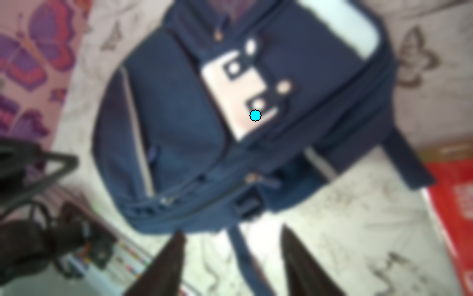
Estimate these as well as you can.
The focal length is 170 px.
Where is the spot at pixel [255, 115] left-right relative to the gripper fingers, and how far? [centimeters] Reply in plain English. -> 2.8 cm right to line up with the spot at pixel [255, 115].
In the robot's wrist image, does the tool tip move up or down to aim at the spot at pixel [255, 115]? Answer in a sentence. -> Nudge it up.
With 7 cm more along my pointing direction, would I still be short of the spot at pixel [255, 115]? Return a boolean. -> true
